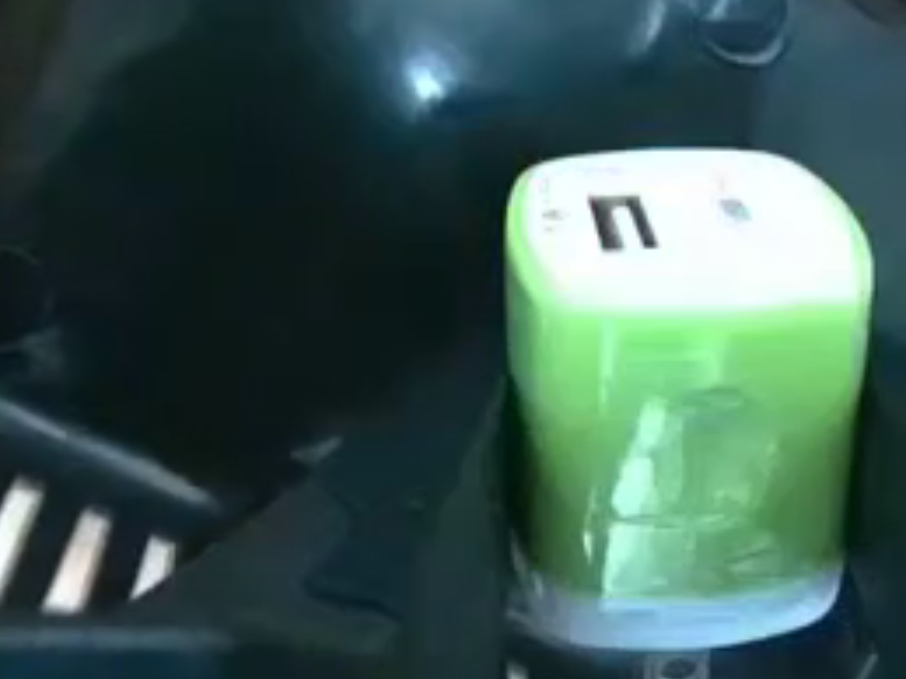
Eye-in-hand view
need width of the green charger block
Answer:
I'd say 2.6 cm.
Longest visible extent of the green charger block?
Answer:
Somewhere around 4.1 cm.
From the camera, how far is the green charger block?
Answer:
8.4 cm or so.
